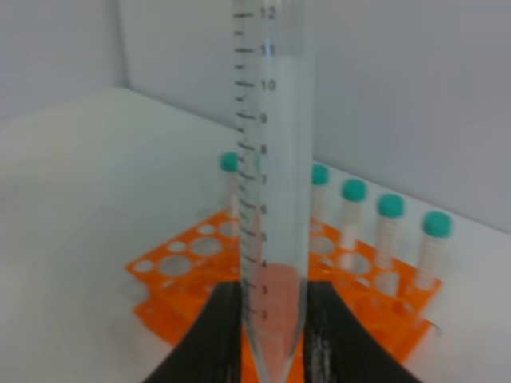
**Question:** Judging from the image, how far is the cap at (391,203) from the test tube at (437,223)?
[A] 30 mm
[B] 15 mm
[C] 43 mm
[D] 21 mm
**Answer:** C

**Question:** Does the cap at (391,203) fit in 10 mm of space side to side?
[A] Yes
[B] No
**Answer:** B

**Question:** How much distance separates the camera from the cap at (391,203)?
[A] 868 mm
[B] 222 mm
[C] 113 mm
[D] 439 mm
**Answer:** D

**Question:** Estimate how far from the lens the test tube at (437,223) is.
[A] 671 mm
[B] 414 mm
**Answer:** B

